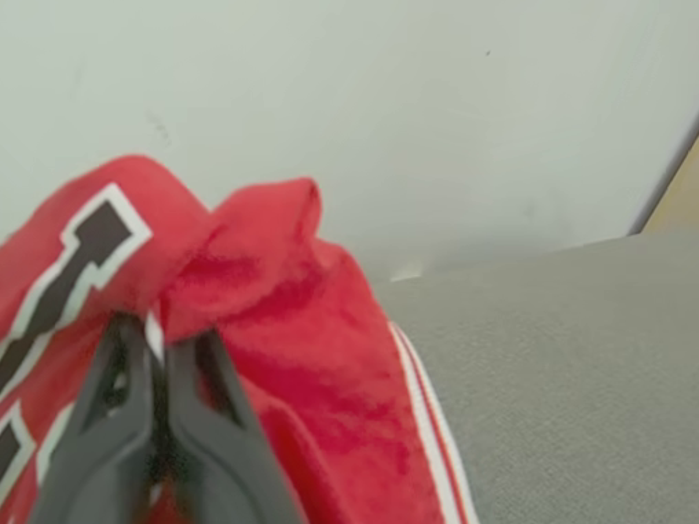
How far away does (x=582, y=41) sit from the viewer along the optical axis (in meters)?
1.212

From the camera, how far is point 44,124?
604mm

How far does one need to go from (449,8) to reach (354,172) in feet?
0.781

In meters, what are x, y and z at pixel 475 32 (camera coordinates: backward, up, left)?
(-1.006, 0.314, -0.163)

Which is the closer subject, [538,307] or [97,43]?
[97,43]

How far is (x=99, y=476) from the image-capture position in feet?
0.221

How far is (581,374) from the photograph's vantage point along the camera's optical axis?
673mm

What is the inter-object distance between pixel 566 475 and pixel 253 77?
1.628 feet

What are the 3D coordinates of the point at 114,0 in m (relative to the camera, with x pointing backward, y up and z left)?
(-0.598, 0.246, 0.213)

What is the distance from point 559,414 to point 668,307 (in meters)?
0.320

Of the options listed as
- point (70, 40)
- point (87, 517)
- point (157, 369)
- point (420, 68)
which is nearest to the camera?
point (87, 517)

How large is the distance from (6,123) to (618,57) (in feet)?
3.545

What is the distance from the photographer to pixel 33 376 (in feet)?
0.323

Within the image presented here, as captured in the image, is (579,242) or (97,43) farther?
(579,242)

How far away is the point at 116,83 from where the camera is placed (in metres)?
0.641

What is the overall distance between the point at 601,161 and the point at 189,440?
1517mm

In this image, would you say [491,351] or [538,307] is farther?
[538,307]

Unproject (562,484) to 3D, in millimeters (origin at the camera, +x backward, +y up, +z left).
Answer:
(-548, -163, -149)

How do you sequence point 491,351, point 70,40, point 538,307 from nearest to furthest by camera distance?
point 70,40 → point 491,351 → point 538,307

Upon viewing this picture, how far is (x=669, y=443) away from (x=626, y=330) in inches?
6.83

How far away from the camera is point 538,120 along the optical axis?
1248 mm

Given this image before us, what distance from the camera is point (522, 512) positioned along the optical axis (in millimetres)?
522

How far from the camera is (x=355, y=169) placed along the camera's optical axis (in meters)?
0.982
